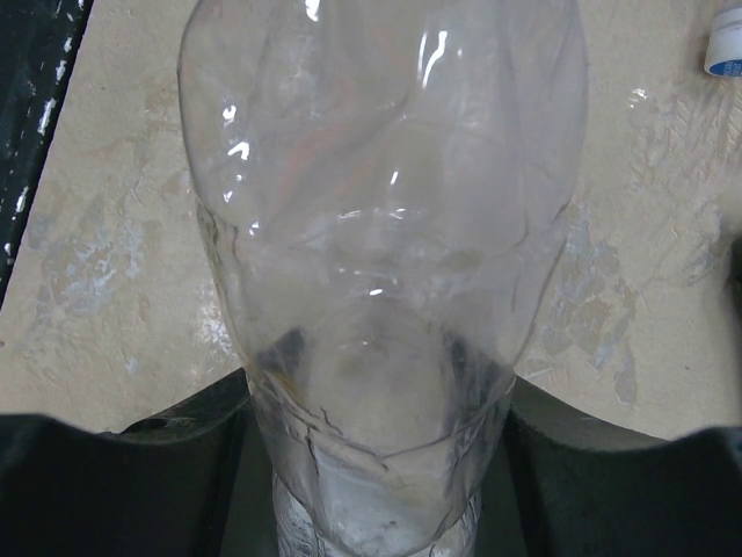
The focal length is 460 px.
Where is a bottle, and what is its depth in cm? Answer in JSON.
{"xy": [383, 147], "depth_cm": 23.3}
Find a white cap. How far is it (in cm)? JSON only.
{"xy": [722, 40], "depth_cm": 21.6}
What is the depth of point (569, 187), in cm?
24.1
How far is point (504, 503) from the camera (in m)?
0.08
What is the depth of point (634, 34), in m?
0.24
